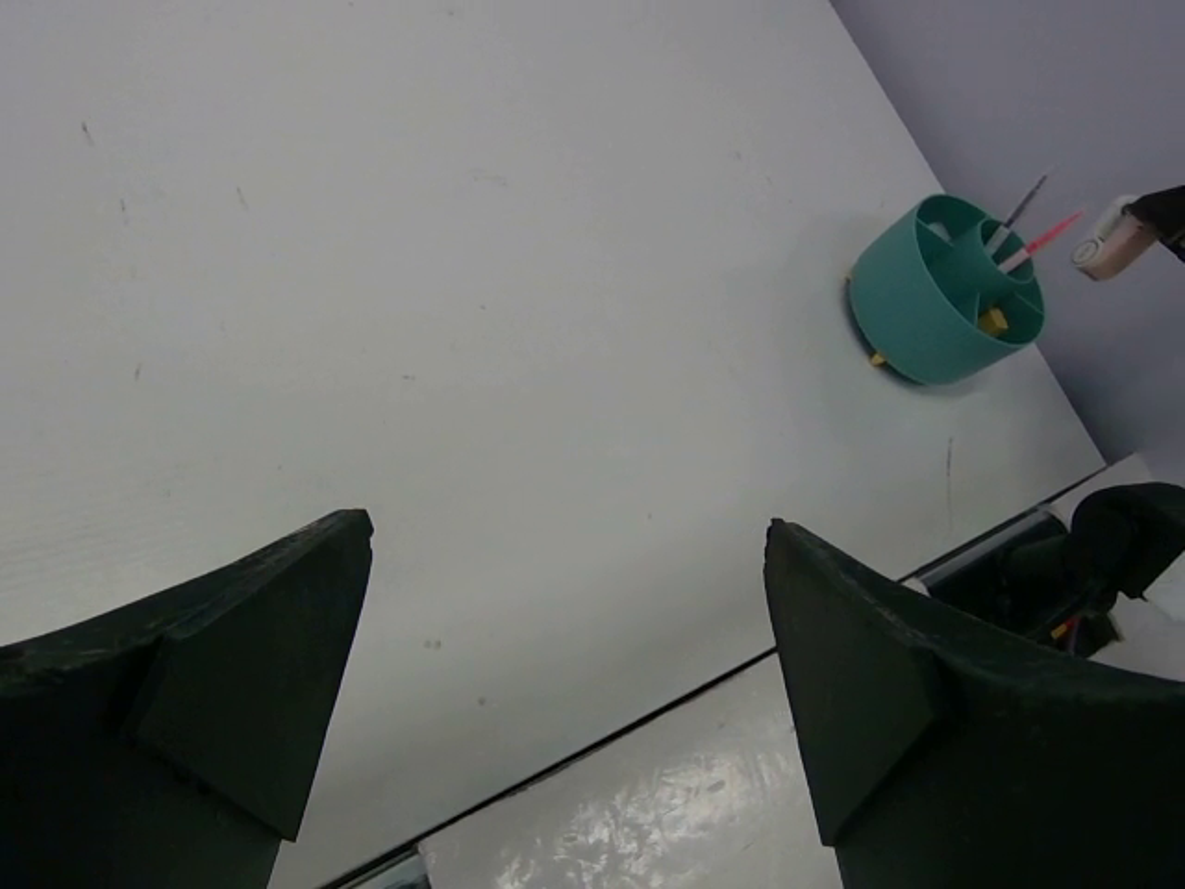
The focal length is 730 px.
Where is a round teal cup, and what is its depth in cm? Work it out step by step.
Location: (923, 282)
Opposite edges: (863, 336), (1023, 245)
Apparent size = sqrt((1023 - 863)**2 + (336 - 245)**2) = 184 px
Actual size ~ 14.6 cm
Distance from the camera = focal length * actual size / apparent size = 730 * 14.6 / 184 = 57.9 cm
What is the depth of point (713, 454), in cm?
52.2
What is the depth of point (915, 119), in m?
0.86
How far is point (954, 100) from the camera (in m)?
0.82
